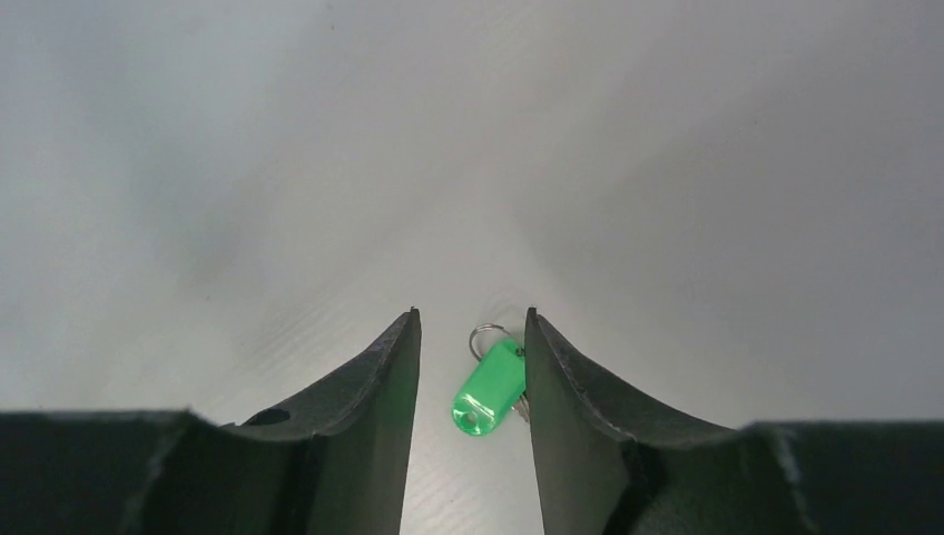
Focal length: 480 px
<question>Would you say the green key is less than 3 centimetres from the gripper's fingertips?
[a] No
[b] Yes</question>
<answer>a</answer>
